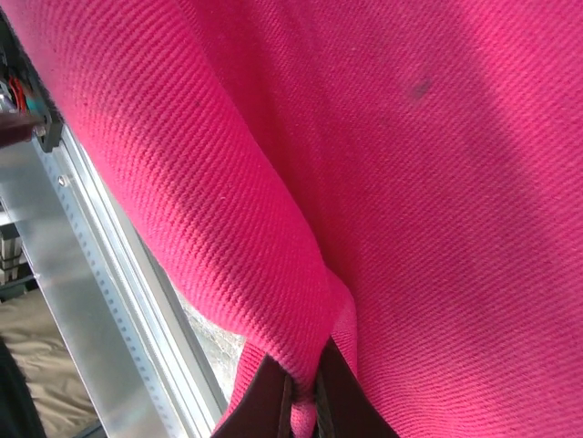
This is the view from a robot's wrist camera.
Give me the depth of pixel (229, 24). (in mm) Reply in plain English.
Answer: The camera sees pixel (229, 24) at a depth of 112 millimeters.
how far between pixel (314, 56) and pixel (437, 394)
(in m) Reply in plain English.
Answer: Pixel (314, 56) and pixel (437, 394) sit about 0.107 meters from each other.
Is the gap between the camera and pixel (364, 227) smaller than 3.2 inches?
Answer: Nope
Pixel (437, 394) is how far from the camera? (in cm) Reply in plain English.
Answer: Looking through the camera, pixel (437, 394) is about 10.5 centimeters away.
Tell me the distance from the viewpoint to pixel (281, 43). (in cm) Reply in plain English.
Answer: Seen from the camera, pixel (281, 43) lies at a depth of 11.0 centimeters.
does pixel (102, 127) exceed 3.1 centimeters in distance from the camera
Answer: Yep
